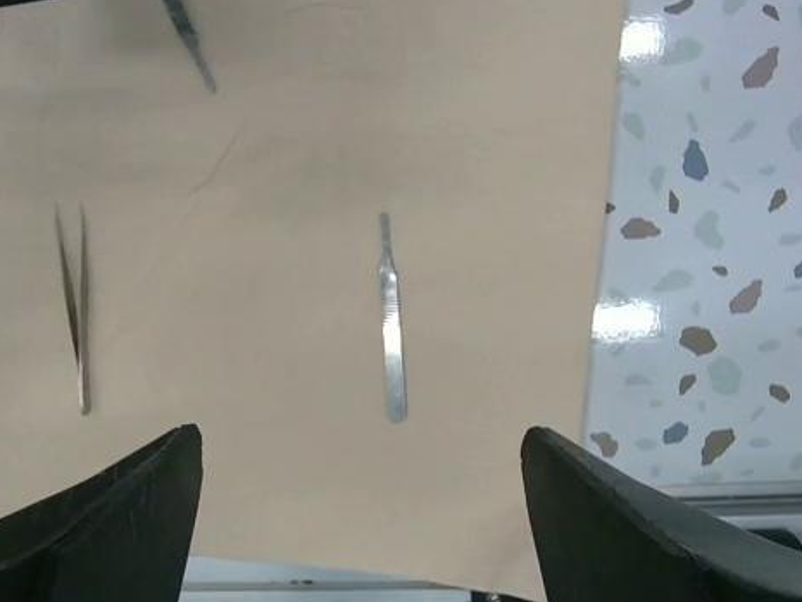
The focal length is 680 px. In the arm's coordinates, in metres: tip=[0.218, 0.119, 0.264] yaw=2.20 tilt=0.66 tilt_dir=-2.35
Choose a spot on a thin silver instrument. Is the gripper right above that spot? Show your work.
Thin silver instrument: at (390, 282)
Where the gripper would land: (418, 295)
Gap right in the picture ≈ -0.016 m
Gap up in the picture ≈ 0.008 m
Picture right, in the arm's axes = (cos(yaw), sin(yaw)) = (cos(2.20), sin(2.20)) = (-0.589, 0.808)
Picture up, in the arm's axes = (-sin(yaw), cos(yaw)) = (-0.808, -0.589)
Move = gap right × picture right + gap up × picture up = -0.016 × (-0.589, 0.808) + 0.008 × (-0.808, -0.589) = (0.003, -0.018) m
New position = tip + move = (0.218, 0.119) + (0.003, -0.018) = (0.221, 0.101) m
Distance to move = √(0.003² + (-0.018)²) = 0.018 m
Lined up (within 0.02 m)? 0.018 < 0.02, so yes
